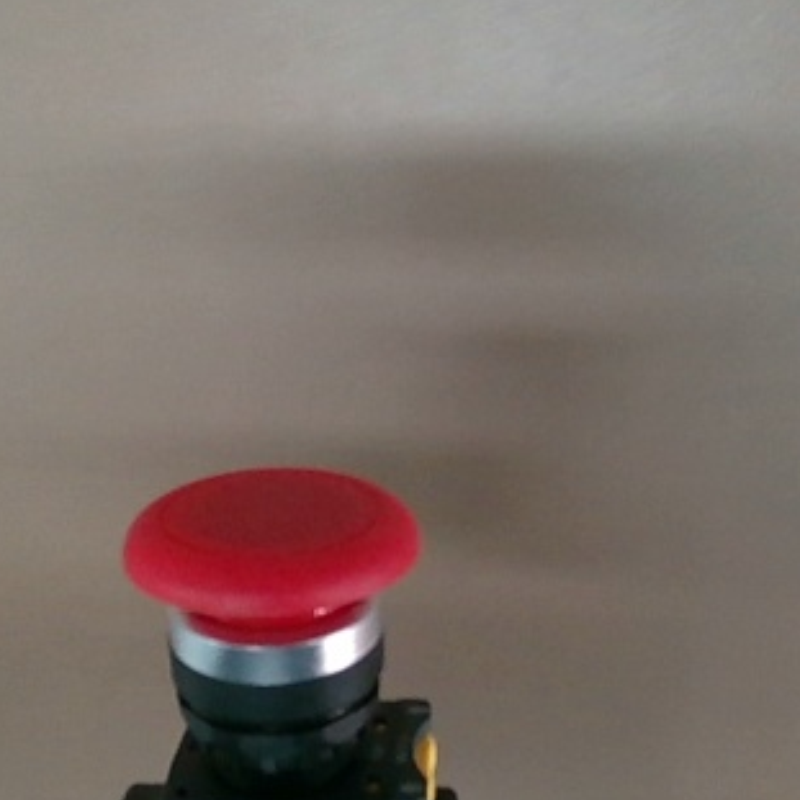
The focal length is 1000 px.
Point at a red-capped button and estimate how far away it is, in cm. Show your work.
Pixel: (261, 551)
Edges: (124, 555), (415, 555)
Apparent size = 415 - 124 = 291 px
True size: about 3.8 cm
Depth = focal length * true size / apparent size = 1000 * 3.8 / 291 = 13.1 cm
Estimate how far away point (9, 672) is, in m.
0.427
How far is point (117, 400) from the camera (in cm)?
37.5
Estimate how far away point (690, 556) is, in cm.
36.8
